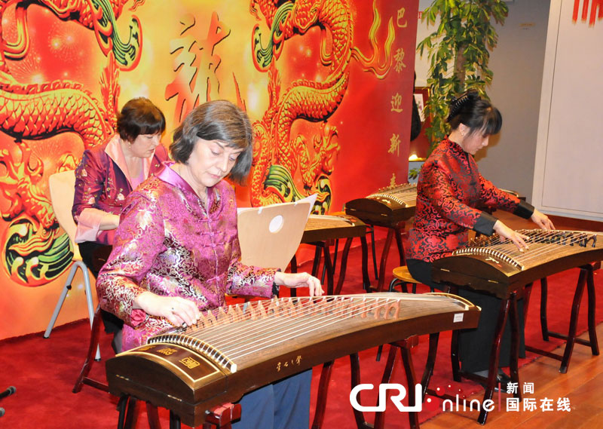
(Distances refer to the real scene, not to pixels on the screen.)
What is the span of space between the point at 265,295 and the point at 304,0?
316 cm

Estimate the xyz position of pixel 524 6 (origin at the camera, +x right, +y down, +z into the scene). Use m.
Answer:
(2.77, -2.59, 8.10)

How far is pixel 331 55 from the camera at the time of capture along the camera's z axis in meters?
5.01

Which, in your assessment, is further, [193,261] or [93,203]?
[93,203]

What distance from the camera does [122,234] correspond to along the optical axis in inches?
67.1

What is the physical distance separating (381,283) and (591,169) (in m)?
3.79

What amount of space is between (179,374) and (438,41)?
646 cm

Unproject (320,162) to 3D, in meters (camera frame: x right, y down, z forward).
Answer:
(0.15, -0.41, 5.09)

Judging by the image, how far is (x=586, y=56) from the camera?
665cm

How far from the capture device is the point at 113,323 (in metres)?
3.11

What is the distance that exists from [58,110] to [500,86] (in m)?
6.46

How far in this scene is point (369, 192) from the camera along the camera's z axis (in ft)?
18.8

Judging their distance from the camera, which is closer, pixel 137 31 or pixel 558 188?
pixel 137 31

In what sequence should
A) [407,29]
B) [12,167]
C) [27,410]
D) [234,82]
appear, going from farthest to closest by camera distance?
[407,29]
[234,82]
[12,167]
[27,410]

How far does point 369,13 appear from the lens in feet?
17.6

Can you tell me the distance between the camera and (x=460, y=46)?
605cm

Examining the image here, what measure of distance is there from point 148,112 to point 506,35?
6.55 meters

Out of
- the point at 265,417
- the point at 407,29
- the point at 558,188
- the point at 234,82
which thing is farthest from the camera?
the point at 558,188

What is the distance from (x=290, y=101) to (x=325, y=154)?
0.61 metres

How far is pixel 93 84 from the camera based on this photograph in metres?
3.45

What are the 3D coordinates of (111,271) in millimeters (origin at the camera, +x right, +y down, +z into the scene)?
(-488, 146, 1676)

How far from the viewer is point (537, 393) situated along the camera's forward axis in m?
2.95

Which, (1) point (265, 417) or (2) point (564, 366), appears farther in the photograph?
(2) point (564, 366)
